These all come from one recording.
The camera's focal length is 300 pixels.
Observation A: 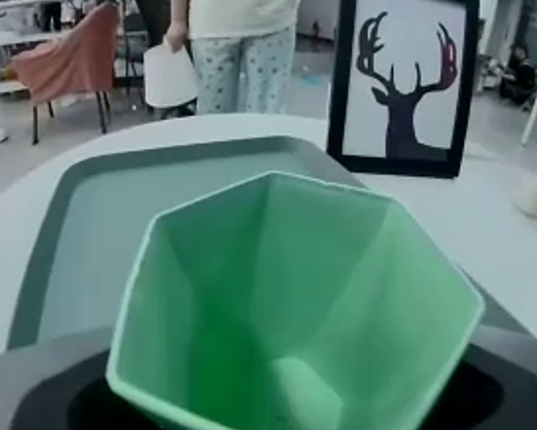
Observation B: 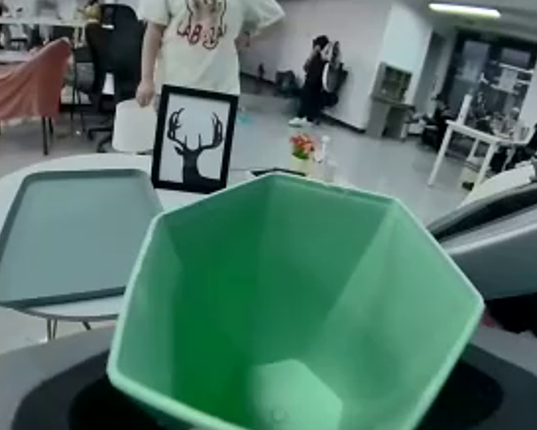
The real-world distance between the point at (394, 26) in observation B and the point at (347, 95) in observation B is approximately 138.2 cm.
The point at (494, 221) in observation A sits 23.2 cm from the camera.
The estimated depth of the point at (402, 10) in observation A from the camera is 23.0 cm.
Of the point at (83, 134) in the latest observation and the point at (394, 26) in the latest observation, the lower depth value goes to the point at (83, 134) in the latest observation.
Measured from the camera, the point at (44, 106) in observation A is 224.7 cm away.
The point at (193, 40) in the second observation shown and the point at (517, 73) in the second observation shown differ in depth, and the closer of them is the point at (193, 40) in the second observation shown.
